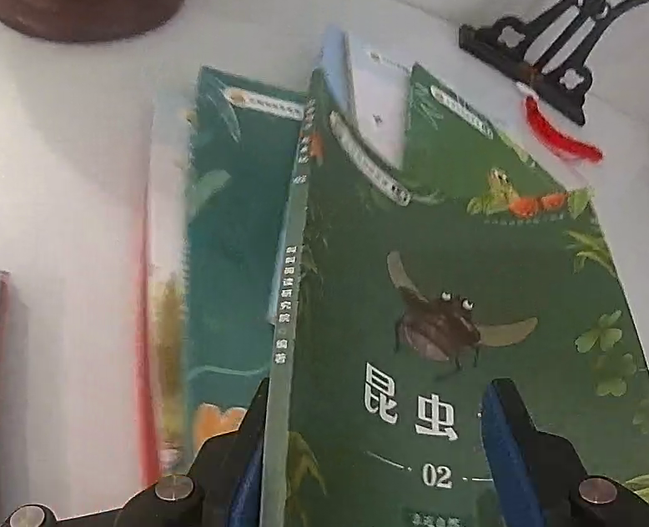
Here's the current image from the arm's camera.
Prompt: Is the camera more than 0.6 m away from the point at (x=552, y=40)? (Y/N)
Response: N

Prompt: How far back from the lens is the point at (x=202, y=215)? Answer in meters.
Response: About 0.207 m

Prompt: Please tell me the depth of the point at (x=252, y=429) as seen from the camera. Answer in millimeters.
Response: About 98 mm

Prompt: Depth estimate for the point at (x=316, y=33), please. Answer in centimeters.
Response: About 33.5 cm

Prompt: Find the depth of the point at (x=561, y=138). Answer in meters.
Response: About 0.407 m

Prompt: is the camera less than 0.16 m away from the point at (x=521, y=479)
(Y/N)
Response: Y

